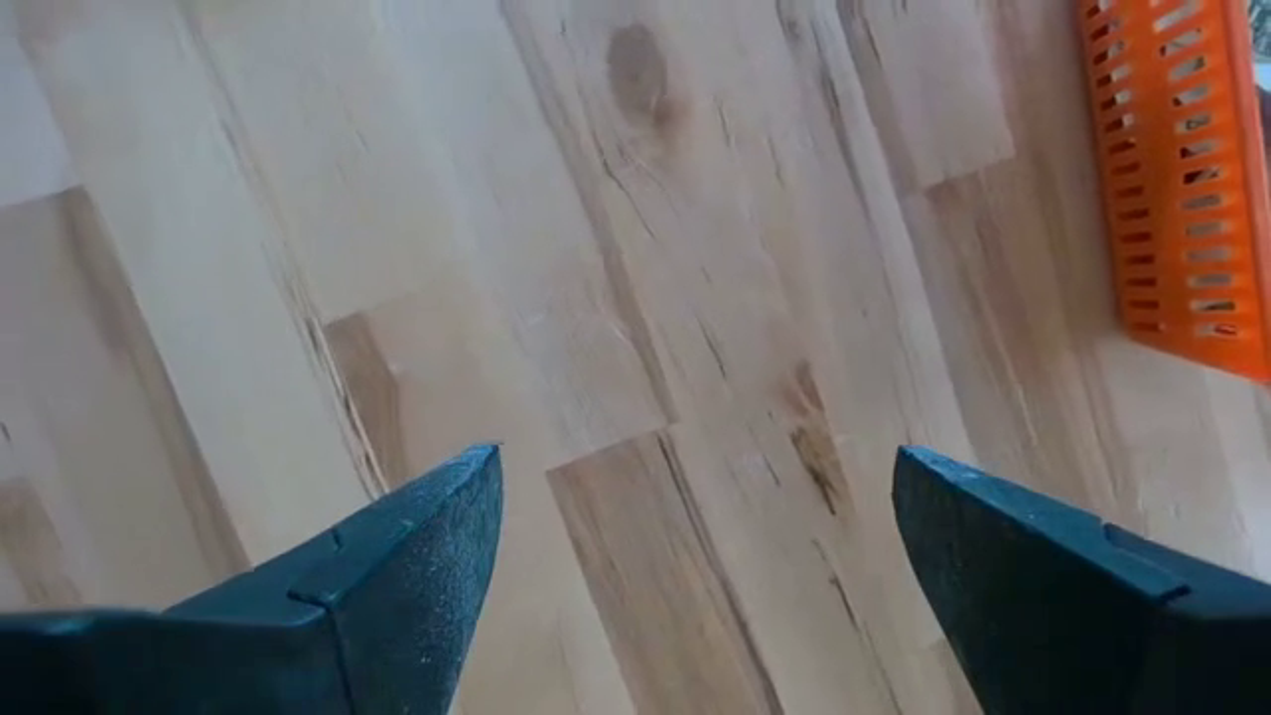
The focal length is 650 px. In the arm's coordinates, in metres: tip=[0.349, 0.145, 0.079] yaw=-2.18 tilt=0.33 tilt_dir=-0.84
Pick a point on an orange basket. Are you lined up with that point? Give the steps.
Orange basket: at (1166, 46)
Going straight down, the gripper lands at: (658, 408)
Error right in the image: about 0.137 m
Error up in the image: about 0.101 m
Image right, in the arm's axes = (cos(yaw), sin(yaw)) = (cos(-2.18), sin(-2.18)) = (-0.572, -0.820)
Image up, in the arm's axes = (-sin(yaw), cos(yaw)) = (0.820, -0.572)
Move = error right * image right + error up * image up = 0.137 * (-0.572, -0.820) + 0.101 * (0.820, -0.572) = (0.004, -0.170) m
Goal = tip + move = (0.349, 0.145) + (0.004, -0.170) = (0.353, -0.025) m
Distance to move = sqrt(0.004^2 + (-0.170)^2) = 0.170 m
Lined up (within 0.02 m)? 0.170 >= 0.02, so no
